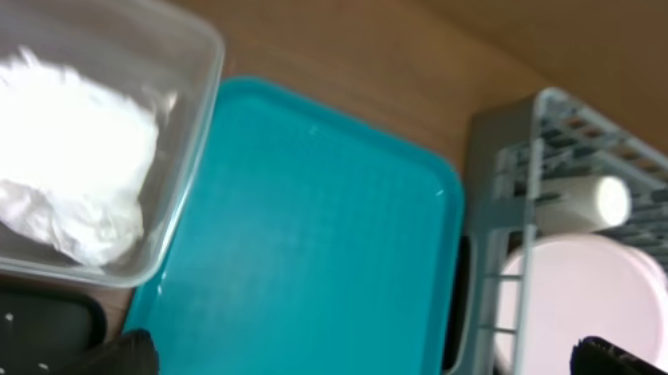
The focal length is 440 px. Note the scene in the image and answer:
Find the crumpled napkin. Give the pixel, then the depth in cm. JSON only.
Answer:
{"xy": [58, 171], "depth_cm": 31.6}

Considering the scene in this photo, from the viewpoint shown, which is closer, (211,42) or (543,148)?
(211,42)

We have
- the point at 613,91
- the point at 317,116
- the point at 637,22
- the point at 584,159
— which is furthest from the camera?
the point at 613,91

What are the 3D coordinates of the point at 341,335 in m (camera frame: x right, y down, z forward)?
(0.008, 0.145, 0.419)

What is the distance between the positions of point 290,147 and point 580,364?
366mm

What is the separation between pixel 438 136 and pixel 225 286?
0.985 ft

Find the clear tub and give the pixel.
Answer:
(191, 118)

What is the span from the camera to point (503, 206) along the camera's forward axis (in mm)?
455

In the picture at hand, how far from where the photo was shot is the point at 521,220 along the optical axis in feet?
1.397

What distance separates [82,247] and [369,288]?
0.836 feet

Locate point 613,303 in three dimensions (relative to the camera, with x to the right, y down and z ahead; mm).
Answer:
(269, 112, 392)

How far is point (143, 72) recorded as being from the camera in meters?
0.378

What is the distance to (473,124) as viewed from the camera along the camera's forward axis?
0.542 metres

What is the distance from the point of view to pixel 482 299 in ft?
1.436

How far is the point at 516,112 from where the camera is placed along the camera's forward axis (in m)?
0.481

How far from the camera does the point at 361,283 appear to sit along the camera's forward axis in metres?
0.439

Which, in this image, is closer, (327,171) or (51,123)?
(51,123)

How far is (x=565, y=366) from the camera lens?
402 millimetres

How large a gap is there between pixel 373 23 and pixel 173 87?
0.804 ft
